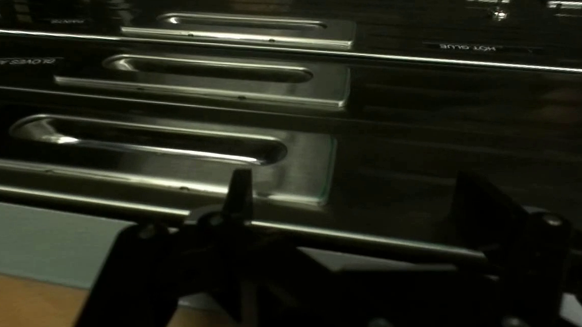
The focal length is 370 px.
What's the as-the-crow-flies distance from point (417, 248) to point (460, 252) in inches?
0.7 inches

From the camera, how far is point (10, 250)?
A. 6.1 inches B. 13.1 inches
A. 6.1 inches

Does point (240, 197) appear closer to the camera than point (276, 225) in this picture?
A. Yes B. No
A. Yes

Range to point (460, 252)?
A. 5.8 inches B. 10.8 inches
A. 5.8 inches

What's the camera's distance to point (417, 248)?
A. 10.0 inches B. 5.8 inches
B. 5.8 inches

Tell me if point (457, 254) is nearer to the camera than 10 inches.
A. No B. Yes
B. Yes

